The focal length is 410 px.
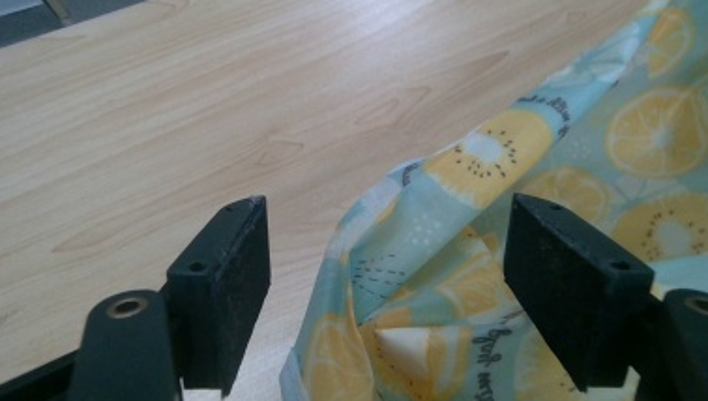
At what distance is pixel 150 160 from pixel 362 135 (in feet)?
0.446

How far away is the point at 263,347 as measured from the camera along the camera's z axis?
8.13 inches

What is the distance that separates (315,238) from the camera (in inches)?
9.20

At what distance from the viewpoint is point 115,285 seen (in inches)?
8.61

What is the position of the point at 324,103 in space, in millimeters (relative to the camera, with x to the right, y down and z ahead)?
(-20, -66, 278)

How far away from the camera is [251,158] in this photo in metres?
0.257

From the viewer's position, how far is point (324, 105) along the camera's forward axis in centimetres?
27.7

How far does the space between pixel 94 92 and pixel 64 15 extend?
1109 millimetres

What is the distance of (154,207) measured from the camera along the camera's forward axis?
0.788ft

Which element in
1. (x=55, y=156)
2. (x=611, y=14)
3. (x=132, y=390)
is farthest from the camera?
(x=611, y=14)

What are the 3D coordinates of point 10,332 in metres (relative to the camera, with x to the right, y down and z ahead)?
(-0.179, 0.069, 0.206)

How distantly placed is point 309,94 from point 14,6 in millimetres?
1187

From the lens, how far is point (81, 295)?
216 mm

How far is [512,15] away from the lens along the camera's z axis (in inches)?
12.70

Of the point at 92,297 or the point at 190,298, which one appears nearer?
the point at 190,298

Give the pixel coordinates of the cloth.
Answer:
(474, 285)

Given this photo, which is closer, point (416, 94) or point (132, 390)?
point (132, 390)

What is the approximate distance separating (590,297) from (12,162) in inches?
12.51
